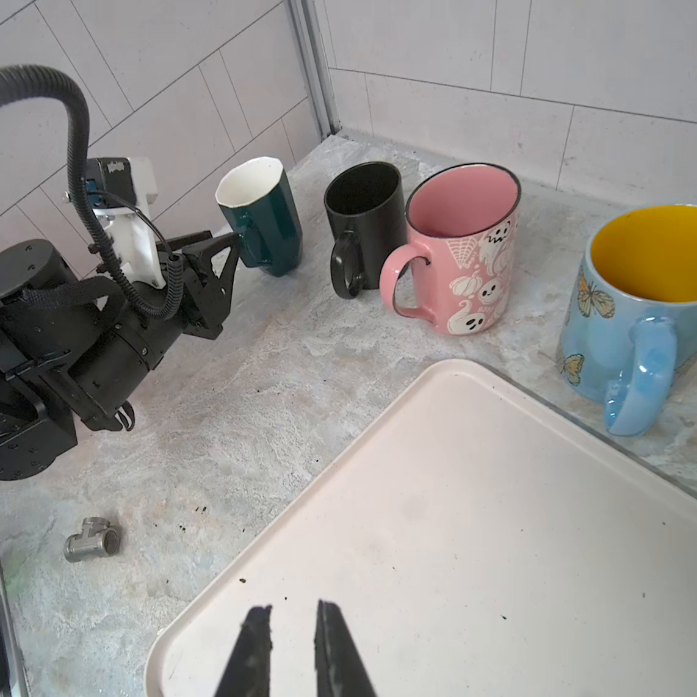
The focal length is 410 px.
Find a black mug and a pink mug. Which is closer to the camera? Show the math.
Black mug: at (363, 194), depth ~ 45.8 cm
Pink mug: at (461, 207), depth ~ 36.9 cm
Compare the depths: 36.9 < 45.8
Closer to the camera: pink mug
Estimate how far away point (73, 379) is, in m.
0.291
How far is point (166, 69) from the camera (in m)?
0.561
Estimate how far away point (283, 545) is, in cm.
35.7
